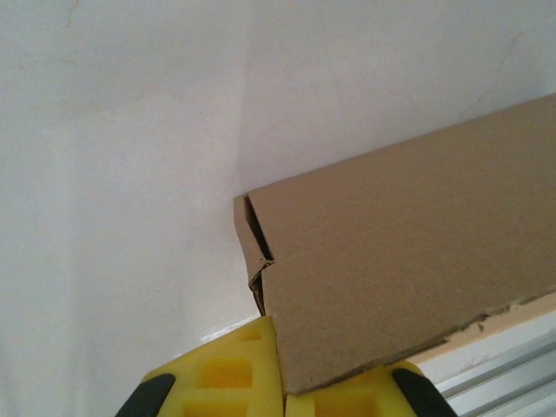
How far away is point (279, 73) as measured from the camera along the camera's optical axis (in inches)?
10.08

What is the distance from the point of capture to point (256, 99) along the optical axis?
10.04 inches

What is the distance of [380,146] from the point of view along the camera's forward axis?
10.79 inches

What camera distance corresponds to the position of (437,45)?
0.27 meters

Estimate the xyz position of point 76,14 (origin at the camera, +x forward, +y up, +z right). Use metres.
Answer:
(0.230, 0.132, -0.137)

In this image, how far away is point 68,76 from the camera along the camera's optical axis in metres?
0.23

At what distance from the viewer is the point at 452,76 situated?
279 mm

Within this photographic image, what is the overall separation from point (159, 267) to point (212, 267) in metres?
0.04

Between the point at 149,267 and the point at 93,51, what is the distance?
15.7 centimetres

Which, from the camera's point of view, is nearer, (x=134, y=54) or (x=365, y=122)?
(x=134, y=54)

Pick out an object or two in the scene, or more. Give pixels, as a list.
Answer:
- box (400, 252)

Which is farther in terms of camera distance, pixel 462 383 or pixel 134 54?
pixel 462 383

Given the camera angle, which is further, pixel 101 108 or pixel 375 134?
pixel 375 134

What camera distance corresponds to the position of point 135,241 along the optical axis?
0.819ft

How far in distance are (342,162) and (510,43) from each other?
180mm

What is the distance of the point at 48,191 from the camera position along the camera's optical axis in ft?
0.78

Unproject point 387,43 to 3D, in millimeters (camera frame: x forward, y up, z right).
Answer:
(267, 129, 86)

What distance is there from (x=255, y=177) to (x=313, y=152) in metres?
0.05
